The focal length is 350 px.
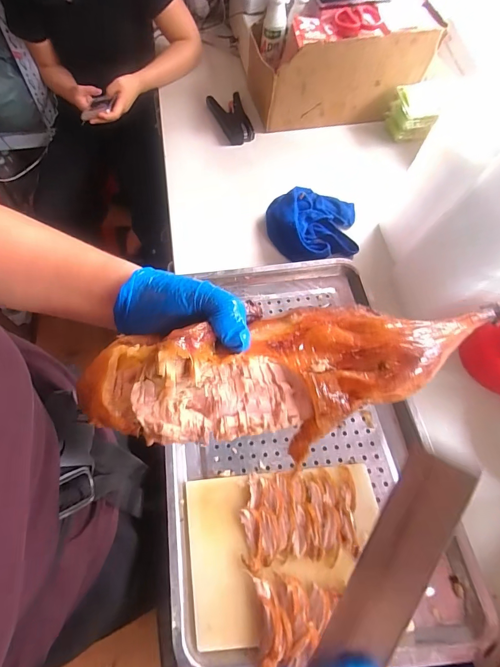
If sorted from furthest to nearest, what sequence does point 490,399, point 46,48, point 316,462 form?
point 46,48, point 490,399, point 316,462

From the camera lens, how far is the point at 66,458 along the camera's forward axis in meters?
0.30

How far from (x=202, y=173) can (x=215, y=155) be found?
5.0cm

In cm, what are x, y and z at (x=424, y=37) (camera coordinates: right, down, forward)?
(32.5, -57.7, 67.3)

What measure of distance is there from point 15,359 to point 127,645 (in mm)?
1161

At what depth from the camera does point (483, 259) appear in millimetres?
496

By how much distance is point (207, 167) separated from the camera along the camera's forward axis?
2.586ft

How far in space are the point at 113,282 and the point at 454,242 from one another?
0.48 m

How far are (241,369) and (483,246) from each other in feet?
1.36

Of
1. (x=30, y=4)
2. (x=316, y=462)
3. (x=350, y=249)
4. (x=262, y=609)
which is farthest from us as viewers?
(x=30, y=4)

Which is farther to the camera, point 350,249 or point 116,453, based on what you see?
point 350,249

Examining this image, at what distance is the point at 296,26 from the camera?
0.66 metres

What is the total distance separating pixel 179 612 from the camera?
0.42 meters

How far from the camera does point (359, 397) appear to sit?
0.25 m

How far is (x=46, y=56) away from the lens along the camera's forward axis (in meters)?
0.84

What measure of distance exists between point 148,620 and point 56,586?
3.133 feet

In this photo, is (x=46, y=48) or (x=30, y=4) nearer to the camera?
(x=30, y=4)

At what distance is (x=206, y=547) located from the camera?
0.44 metres

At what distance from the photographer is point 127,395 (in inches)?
8.85

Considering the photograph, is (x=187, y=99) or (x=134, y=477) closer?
(x=134, y=477)

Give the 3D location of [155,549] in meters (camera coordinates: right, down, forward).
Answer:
(-0.203, 0.422, 0.744)

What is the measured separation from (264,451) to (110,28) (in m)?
1.17

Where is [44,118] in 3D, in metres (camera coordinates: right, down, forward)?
(-0.716, -0.748, 1.026)
